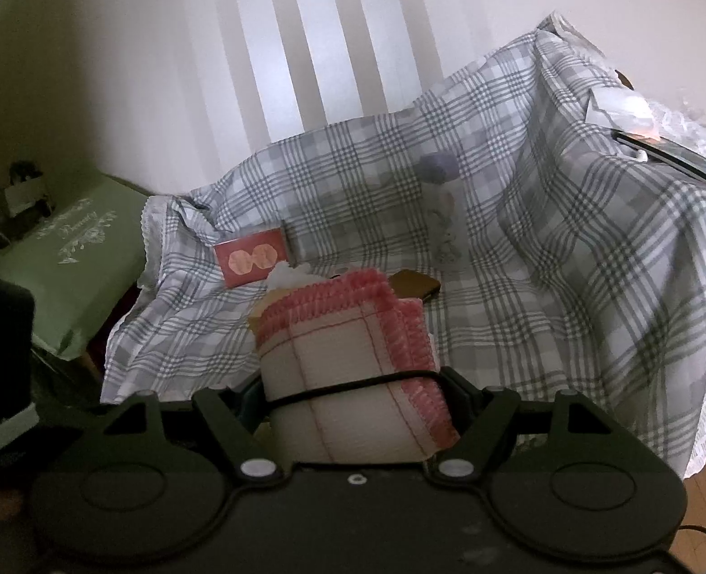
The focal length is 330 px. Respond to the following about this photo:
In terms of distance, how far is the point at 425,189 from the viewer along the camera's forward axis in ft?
1.62

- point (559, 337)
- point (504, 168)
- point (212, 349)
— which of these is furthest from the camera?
point (504, 168)

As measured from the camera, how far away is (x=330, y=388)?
10.3 cm

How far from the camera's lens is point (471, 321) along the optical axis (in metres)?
0.39

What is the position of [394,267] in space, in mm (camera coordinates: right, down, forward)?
(71, -33, 574)

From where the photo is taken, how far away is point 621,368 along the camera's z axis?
242mm

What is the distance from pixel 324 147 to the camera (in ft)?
2.01

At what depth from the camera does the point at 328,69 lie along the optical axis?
59.7cm

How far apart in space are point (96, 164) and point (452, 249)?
0.93 metres

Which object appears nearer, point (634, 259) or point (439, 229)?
point (634, 259)

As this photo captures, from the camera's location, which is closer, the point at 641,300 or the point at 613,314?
the point at 641,300

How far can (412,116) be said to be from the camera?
1.793 feet

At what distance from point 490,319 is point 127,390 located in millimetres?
504

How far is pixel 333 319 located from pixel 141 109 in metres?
0.86

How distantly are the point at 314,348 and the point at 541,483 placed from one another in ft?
0.27

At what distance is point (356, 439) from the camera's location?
9.5cm

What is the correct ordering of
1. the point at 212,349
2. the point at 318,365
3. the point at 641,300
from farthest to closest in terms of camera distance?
the point at 212,349 > the point at 641,300 > the point at 318,365

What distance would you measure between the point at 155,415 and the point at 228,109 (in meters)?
0.75

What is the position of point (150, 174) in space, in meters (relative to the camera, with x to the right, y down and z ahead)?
(-0.511, -0.285, 0.713)

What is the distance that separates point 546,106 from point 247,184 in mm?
573

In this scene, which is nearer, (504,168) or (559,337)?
(559,337)

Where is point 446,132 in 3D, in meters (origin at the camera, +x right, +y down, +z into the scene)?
(0.163, -0.273, 0.537)

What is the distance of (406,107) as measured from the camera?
2.049 feet
